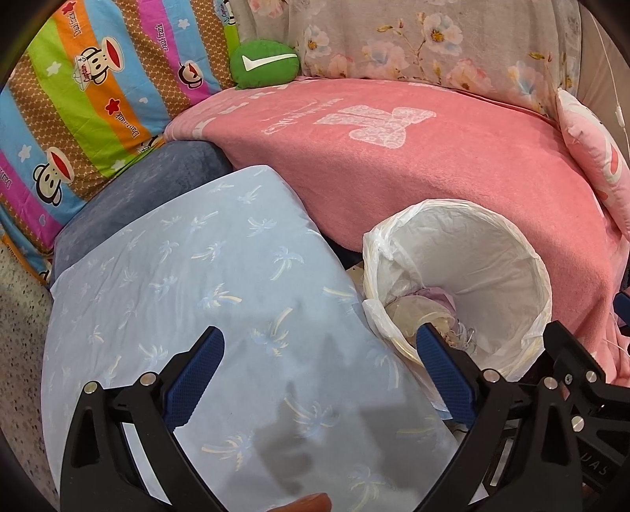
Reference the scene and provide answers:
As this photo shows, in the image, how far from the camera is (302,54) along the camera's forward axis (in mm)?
877

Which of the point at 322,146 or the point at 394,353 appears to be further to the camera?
the point at 322,146

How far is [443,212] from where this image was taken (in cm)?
31.3

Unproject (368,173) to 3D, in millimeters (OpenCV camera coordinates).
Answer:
(81, -142, 387)

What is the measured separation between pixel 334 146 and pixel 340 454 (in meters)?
0.45

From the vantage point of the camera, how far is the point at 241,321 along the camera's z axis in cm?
24.7

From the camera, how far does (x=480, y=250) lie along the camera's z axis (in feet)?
1.04

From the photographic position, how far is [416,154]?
1.165 ft

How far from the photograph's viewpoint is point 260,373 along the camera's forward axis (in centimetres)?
20.7

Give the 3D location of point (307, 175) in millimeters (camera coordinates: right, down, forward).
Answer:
(-27, -170, 482)

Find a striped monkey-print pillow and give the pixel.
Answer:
(79, 99)

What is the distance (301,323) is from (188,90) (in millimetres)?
1139

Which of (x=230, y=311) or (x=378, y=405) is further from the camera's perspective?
(x=230, y=311)

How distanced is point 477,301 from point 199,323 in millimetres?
432

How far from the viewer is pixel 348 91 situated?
66.4cm

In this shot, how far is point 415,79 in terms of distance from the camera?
0.72 meters

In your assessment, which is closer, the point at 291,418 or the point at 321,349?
the point at 291,418

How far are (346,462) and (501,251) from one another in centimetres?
33.3
